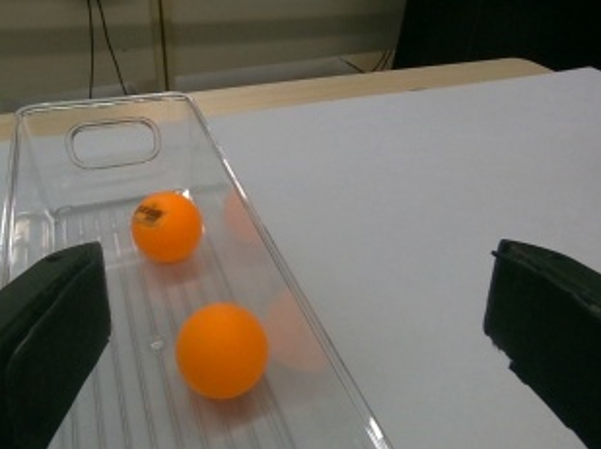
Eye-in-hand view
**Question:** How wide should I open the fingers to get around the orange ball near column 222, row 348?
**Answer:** 39 mm

